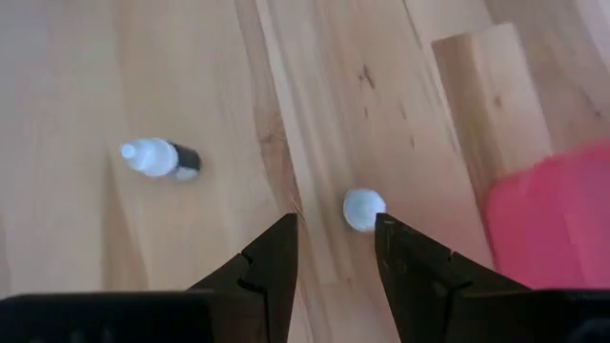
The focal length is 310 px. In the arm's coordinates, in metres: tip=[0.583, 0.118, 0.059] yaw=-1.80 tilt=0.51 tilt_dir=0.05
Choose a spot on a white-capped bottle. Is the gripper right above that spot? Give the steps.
White-capped bottle: at (155, 156)
Where the gripper would land: (344, 223)
Gap right in the picture ≈ -0.082 m
Gap up in the picture ≈ 0.029 m
Picture right, in the arm's axes = (cos(yaw), sin(yaw)) = (cos(-1.80), sin(-1.80)) = (-0.227, -0.974)
Picture up, in the arm's axes = (-sin(yaw), cos(yaw)) = (0.974, -0.227)
Move = gap right × picture right + gap up × picture up = -0.082 × (-0.227, -0.974) + 0.029 × (0.974, -0.227) = (0.047, 0.073) m
New position = tip + move = (0.583, 0.118) + (0.047, 0.073) = (0.630, 0.191) m
Length of the move = √(0.047² + 0.073²) = 0.087 m
Lined up (within 0.02 m)? 0.087 ≥ 0.02, so no
